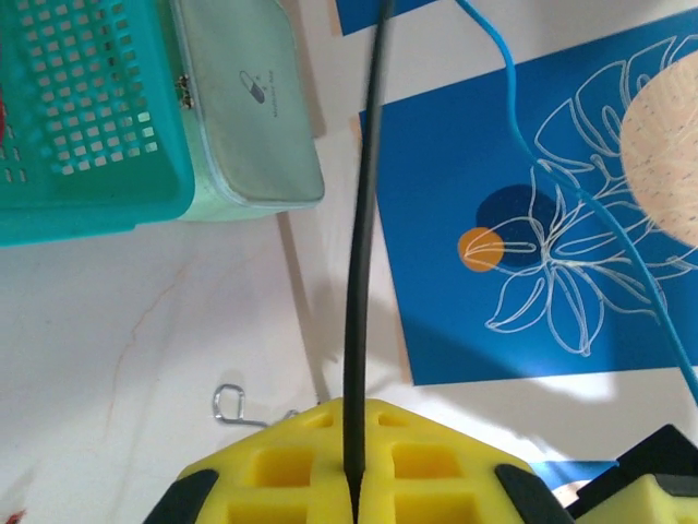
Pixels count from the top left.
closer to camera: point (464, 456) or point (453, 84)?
Depth-wise, of point (464, 456) and point (453, 84), the nearer is point (464, 456).
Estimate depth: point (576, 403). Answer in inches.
The camera is separated from point (576, 403) by 22.7 inches.
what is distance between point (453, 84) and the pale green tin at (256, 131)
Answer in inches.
The straight-line distance between point (453, 84) and the pale green tin at (256, 131) is 11.5 inches.
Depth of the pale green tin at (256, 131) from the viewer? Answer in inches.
The range from the camera to the pale green tin at (256, 131) is 17.0 inches.
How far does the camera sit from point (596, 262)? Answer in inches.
In camera coordinates, point (596, 262) has a depth of 21.5 inches.
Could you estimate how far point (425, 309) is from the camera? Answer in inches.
From the lens, point (425, 309) is about 24.7 inches away.
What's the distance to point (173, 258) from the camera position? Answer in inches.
From the lens, point (173, 258) is about 16.3 inches away.
